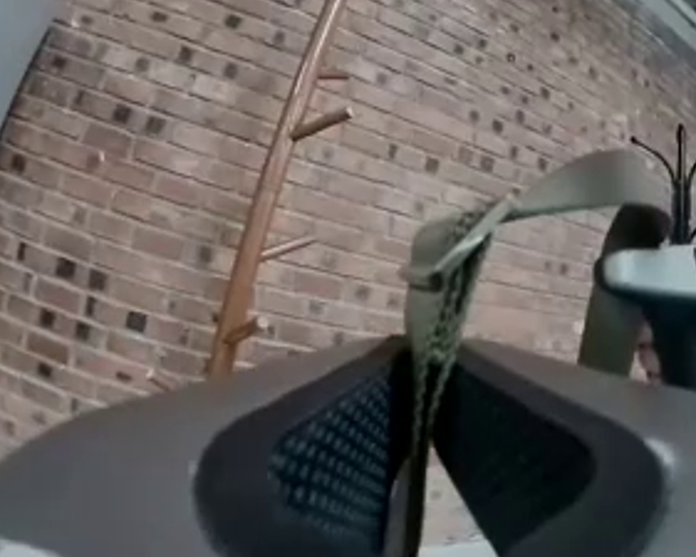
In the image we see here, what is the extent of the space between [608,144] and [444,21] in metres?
0.736

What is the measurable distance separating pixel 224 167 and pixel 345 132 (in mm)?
288

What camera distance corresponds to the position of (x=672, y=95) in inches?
44.06

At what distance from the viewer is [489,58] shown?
888 millimetres

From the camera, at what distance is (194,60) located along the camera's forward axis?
73.4 centimetres

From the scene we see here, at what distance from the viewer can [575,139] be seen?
99.8 cm

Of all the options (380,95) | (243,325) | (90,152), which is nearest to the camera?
(243,325)

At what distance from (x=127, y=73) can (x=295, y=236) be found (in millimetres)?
529

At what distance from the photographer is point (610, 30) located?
3.252 feet

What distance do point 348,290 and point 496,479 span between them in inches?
31.77

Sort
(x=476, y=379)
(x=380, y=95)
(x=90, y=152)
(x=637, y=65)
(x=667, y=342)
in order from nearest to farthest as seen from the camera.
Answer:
(x=476, y=379), (x=667, y=342), (x=90, y=152), (x=380, y=95), (x=637, y=65)

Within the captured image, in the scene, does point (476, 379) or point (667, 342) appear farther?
point (667, 342)

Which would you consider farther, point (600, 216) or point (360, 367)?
point (600, 216)

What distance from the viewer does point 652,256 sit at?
0.164 meters

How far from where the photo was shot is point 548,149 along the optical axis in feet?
3.201

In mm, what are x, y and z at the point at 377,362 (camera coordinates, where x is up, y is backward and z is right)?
(-21, -97, 7)

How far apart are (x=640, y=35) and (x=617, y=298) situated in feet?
5.550

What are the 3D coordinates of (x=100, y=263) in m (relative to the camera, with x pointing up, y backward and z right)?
(0.005, -0.765, -0.526)

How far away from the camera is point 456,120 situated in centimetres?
89.1

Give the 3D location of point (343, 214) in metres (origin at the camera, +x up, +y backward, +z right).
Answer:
(0.147, -0.864, -0.014)

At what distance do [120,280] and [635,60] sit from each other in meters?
1.866

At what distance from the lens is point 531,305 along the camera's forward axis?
1024mm

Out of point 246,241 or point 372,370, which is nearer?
point 372,370
